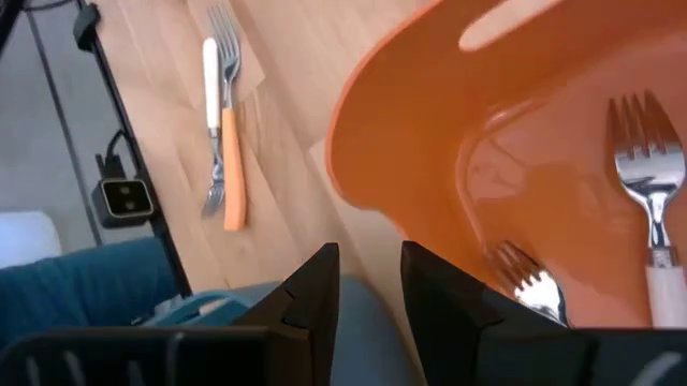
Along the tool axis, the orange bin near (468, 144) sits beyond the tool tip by 115 millimeters.
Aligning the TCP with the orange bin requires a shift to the right.
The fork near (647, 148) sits 159 millimeters from the gripper's fingertips.
